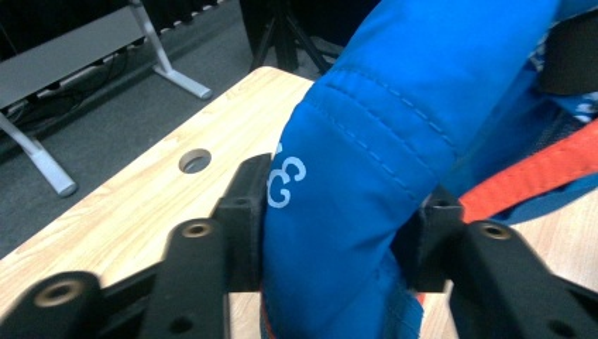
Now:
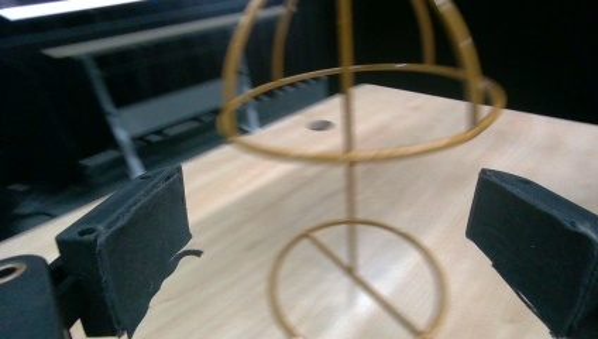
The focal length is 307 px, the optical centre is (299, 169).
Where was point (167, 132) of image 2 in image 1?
[64, 84]
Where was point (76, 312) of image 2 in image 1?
on the gripper
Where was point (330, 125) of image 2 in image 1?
[208, 160]
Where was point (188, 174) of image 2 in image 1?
[10, 282]
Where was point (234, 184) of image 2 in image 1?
hidden
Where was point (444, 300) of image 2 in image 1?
out of view
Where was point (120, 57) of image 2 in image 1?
out of view
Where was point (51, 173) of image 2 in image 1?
out of view
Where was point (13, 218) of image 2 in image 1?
out of view
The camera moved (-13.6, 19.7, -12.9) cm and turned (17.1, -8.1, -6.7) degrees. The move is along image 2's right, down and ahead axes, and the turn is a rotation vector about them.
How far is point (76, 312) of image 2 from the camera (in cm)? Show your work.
Match in image 1: it moves with the camera, so can't triangulate
Estimated depth ≈ 5.8 cm
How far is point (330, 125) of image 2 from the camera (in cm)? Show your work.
Match in image 1: (208, 160)
Lens distortion: small
With the camera's turn undone = (208, 160) rotated by (-17.1, 8.1, 6.7) degrees = (248, 244)
Parallax in y = 244 − 125 = 119 px
Pixels from centre = 244 − 169 = 75 px
Depth = (focal length × move down − pixels from centre × move ahead) ÷ parallax = (307 × 19.7 − 75 × (-12.9)) ÷ 119 = (6047.9 − (-967.5)) ÷ 119 = 7015.4 ÷ 119 = 59.0 cm
